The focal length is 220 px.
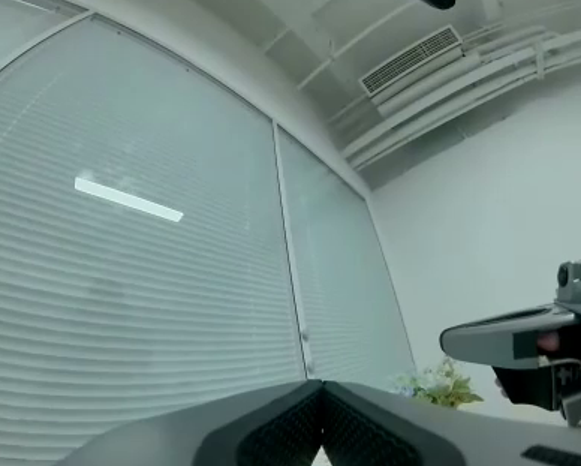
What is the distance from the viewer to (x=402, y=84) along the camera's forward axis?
165.7cm

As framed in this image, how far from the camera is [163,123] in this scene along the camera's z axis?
0.695 m

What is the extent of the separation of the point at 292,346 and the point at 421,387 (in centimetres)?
38.7

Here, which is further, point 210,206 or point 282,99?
point 282,99

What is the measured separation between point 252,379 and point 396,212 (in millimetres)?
1887

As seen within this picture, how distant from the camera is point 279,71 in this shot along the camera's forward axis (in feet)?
6.324

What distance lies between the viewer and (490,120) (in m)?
1.681

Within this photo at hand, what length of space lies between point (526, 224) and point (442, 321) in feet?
3.228

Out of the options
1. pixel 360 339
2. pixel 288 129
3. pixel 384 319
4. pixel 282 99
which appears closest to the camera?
pixel 360 339

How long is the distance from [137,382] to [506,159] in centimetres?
257.5

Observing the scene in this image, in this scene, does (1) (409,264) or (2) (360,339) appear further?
(1) (409,264)

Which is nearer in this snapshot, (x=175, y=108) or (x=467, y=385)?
(x=467, y=385)

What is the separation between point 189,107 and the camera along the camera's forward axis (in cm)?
82.6

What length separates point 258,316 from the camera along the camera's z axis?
2.000ft

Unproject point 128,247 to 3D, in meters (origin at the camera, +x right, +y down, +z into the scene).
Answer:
(-0.357, 0.021, 0.454)

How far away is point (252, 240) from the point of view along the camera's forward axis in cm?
74.3

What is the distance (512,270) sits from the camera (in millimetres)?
1100

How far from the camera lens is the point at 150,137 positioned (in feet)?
2.075

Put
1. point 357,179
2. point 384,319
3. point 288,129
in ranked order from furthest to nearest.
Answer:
point 357,179, point 288,129, point 384,319

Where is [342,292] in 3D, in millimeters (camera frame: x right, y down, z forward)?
(232, 269, 976)

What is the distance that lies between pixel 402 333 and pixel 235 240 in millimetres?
1256

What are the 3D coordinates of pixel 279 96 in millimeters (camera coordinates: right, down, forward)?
(-99, -992, 1583)

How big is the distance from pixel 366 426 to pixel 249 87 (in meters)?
1.566
